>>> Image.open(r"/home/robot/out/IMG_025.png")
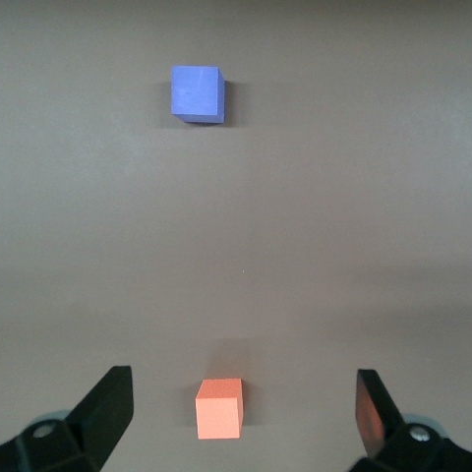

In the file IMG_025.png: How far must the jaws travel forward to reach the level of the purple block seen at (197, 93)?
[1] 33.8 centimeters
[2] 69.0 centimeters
[1]
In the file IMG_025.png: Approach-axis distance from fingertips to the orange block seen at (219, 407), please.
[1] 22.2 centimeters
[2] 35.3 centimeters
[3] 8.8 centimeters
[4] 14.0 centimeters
[2]
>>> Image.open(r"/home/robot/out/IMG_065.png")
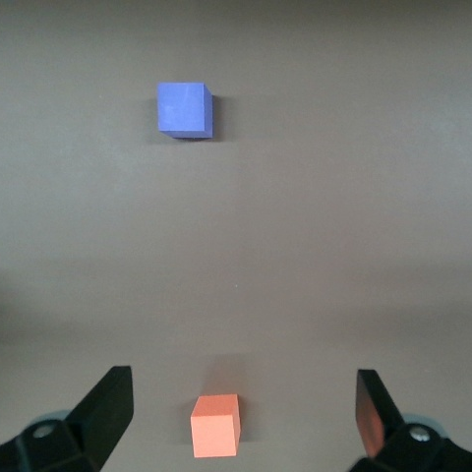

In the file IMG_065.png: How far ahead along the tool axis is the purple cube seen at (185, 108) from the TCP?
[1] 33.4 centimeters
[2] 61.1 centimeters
[1]
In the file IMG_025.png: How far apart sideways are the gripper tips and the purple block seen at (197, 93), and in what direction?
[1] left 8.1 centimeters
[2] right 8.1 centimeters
[1]
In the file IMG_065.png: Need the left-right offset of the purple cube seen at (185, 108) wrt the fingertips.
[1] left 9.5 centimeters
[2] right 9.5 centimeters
[1]
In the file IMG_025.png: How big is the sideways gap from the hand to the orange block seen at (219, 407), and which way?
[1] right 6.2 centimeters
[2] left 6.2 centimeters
[2]
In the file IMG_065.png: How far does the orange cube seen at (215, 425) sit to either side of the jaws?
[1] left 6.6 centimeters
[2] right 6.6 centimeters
[1]
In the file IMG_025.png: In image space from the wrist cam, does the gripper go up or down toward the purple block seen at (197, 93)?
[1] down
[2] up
[2]
